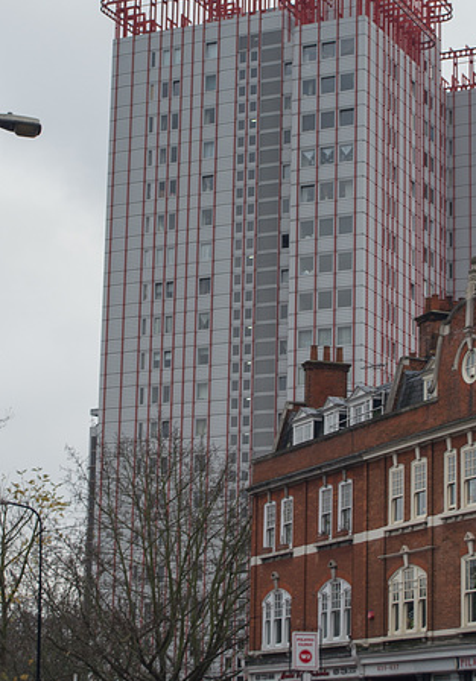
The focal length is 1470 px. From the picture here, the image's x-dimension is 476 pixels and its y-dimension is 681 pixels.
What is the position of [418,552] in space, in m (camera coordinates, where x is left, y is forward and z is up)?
(-5.48, 44.51, -6.42)

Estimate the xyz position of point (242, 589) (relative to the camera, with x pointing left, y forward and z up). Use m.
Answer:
(-0.19, 60.09, -10.16)

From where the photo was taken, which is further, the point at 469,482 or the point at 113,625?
the point at 113,625

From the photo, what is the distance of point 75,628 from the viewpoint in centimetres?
5651

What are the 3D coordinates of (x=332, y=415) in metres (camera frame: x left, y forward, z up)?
(-3.32, 51.72, -2.65)

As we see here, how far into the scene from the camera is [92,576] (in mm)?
58182

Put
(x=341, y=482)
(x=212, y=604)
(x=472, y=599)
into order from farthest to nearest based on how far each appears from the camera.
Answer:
(x=212, y=604) > (x=341, y=482) > (x=472, y=599)

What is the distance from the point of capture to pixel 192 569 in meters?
59.0

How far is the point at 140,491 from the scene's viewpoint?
6130cm

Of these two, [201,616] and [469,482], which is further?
[201,616]

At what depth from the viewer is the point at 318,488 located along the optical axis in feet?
167

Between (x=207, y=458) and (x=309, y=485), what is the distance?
1624 cm

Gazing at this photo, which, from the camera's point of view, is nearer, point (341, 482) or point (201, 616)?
point (341, 482)

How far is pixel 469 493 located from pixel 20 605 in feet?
105

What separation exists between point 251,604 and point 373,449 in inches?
409

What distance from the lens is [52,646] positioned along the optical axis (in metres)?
59.2

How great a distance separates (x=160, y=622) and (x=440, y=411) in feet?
57.4

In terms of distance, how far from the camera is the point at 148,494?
193 feet

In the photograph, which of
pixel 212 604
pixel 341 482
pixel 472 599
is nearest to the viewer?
pixel 472 599

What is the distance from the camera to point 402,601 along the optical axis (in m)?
45.1

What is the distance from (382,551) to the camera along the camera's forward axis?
46.5 meters

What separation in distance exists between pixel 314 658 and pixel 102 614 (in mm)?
20878

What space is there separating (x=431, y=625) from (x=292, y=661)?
7251 millimetres
